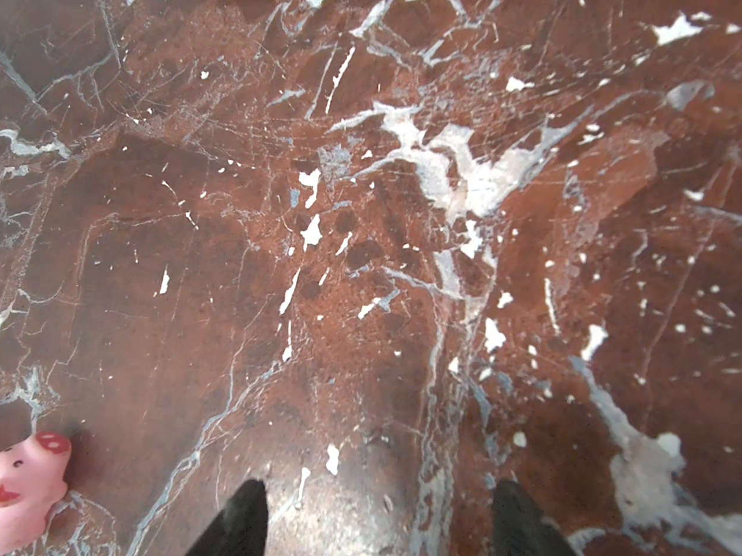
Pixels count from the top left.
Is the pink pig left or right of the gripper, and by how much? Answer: Left: 14.6 cm.
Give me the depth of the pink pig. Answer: Approximately 16.8 cm.
